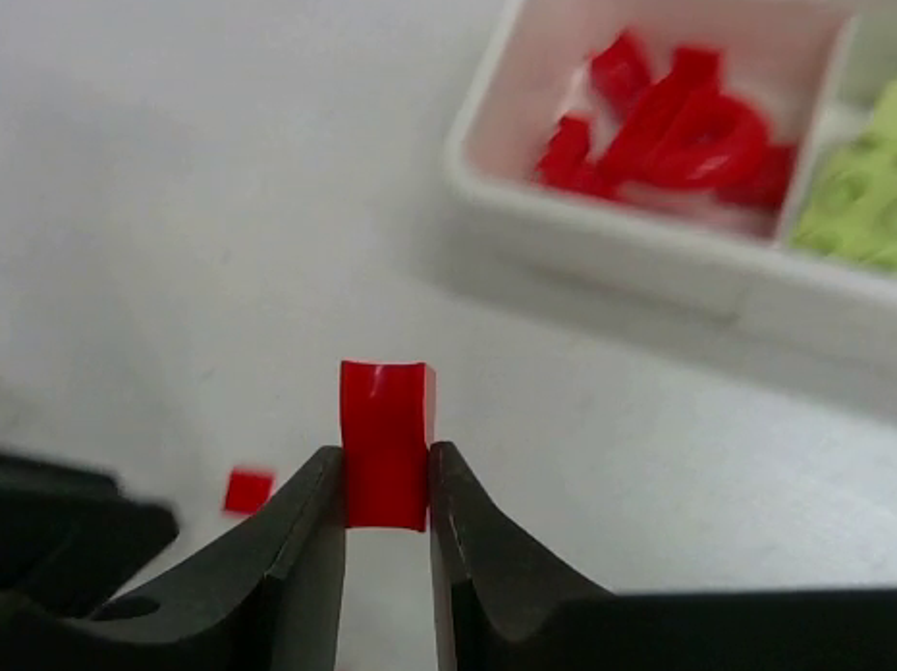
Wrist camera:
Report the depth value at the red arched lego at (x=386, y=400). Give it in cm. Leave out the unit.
14.8

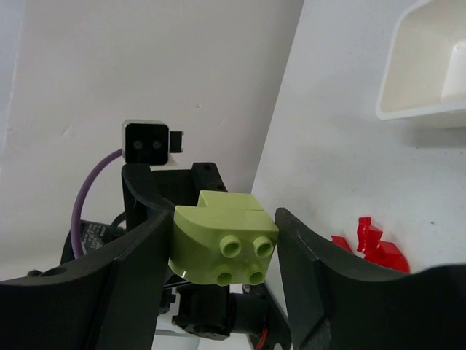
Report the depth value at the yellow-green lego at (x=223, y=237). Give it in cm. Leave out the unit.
12.3

